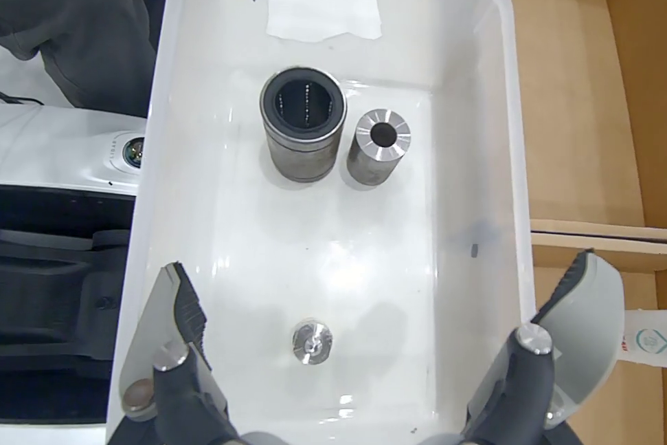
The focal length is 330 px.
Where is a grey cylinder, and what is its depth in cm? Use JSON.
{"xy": [303, 107], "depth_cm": 22.9}
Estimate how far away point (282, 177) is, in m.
0.26
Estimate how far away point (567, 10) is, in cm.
33.1
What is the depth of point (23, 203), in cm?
45.4
